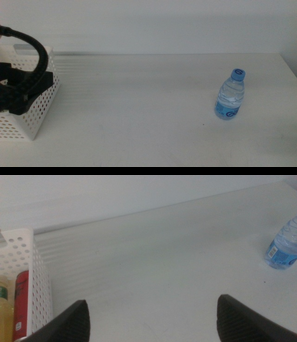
the red can at pixel (21, 298) depth along approach from the fingertips:
23.9cm
the red can at pixel (21, 298) horizontal offset from tool tip:
left 24.0cm
